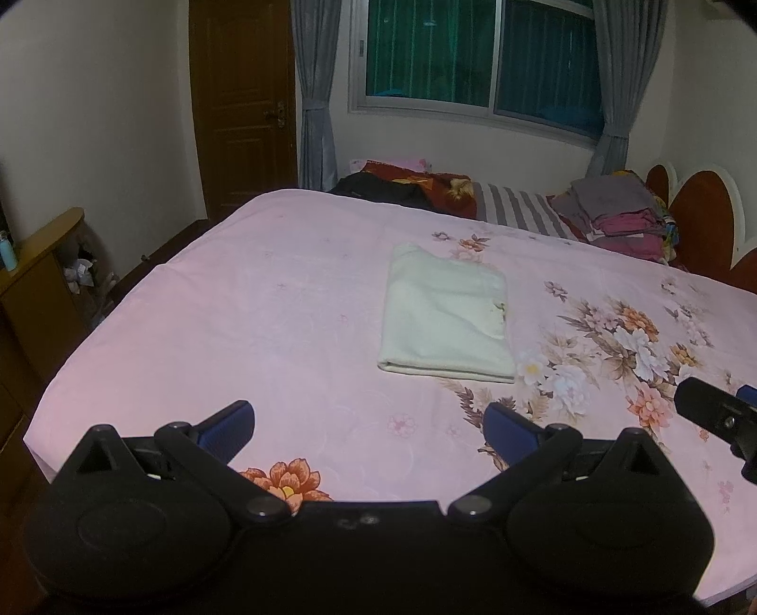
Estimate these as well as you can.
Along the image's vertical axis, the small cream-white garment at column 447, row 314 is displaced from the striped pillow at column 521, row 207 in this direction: down.
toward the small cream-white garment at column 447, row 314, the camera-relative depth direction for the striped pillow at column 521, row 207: closer
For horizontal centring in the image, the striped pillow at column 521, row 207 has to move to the left.
